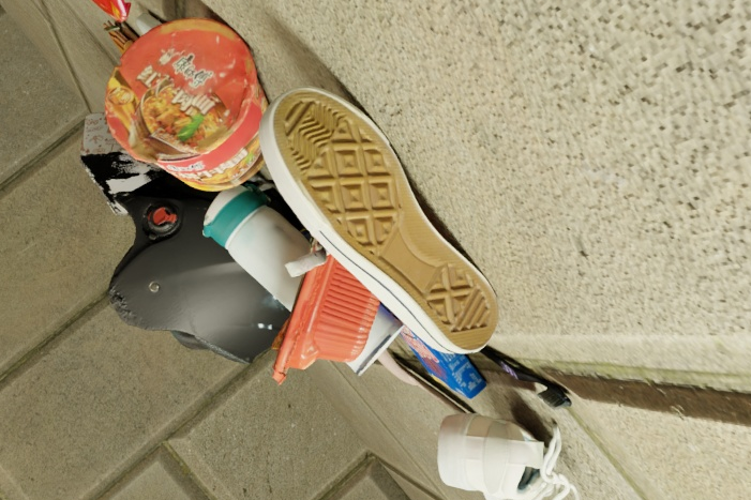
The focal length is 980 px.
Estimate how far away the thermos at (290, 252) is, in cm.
97.2
